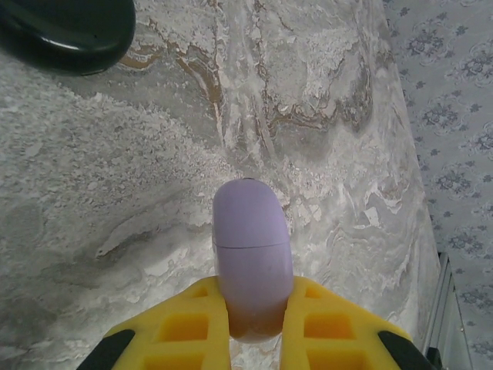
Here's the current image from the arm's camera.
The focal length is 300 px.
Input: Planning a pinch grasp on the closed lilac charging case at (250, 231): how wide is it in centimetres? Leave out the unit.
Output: 2
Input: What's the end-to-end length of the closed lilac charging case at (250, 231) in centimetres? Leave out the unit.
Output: 4
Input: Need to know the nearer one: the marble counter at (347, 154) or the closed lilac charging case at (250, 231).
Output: closed lilac charging case
